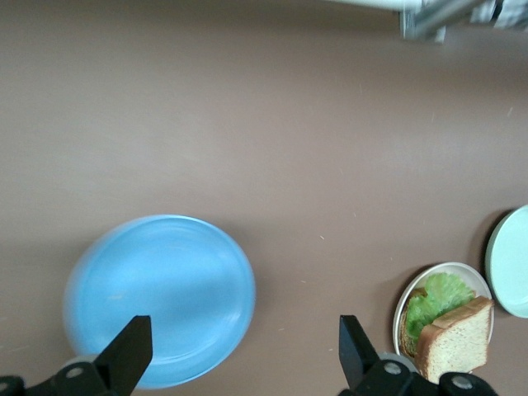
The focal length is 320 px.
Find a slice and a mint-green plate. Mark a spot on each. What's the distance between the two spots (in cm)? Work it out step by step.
Slice: at (451, 342), depth ~ 43.0 cm
Mint-green plate: at (506, 252), depth ~ 56.1 cm
Gap in the image plane ~ 20.2 cm
Depth gap = 56.1 - 43.0 = 13.1 cm
Total distance = sqrt(gap in the image plane**2 + depth gap**2) = sqrt(20.2**2 + 13.1**2) = 24.1 cm
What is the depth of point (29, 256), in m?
0.344
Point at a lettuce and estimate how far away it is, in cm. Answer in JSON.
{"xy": [448, 293], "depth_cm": 48.2}
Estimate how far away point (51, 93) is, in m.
0.346
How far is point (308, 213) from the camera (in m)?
0.447
